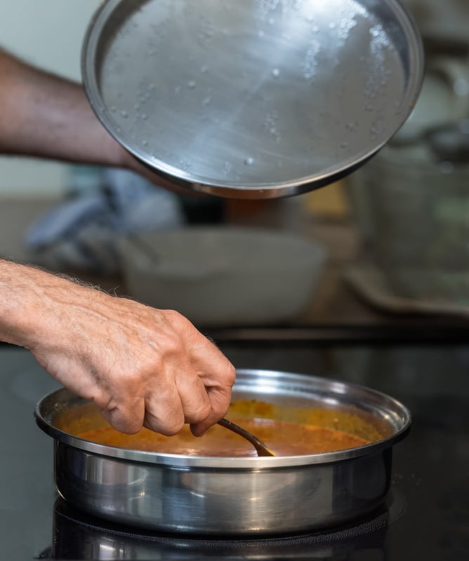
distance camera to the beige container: 155 cm
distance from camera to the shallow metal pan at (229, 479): 85 cm
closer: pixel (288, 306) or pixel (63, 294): pixel (63, 294)
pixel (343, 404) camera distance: 102 cm
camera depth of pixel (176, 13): 103 cm
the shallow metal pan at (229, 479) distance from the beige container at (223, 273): 71 cm
